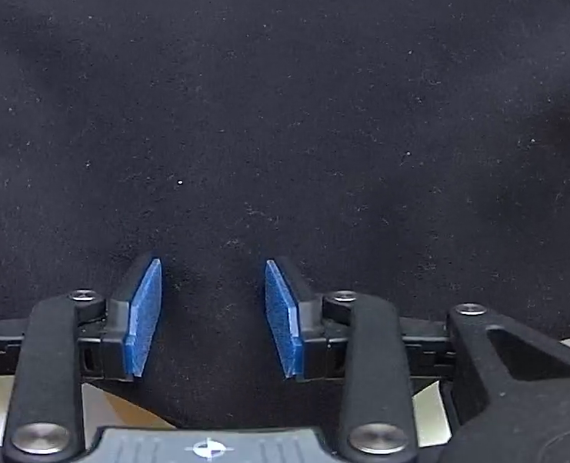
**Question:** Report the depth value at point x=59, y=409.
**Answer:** 6.5 centimeters.

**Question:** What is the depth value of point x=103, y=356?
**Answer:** 9.4 centimeters or so.

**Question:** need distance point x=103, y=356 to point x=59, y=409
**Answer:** Estimated: 2.9 centimeters.

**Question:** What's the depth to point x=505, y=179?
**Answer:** I'd say 17.1 centimeters.

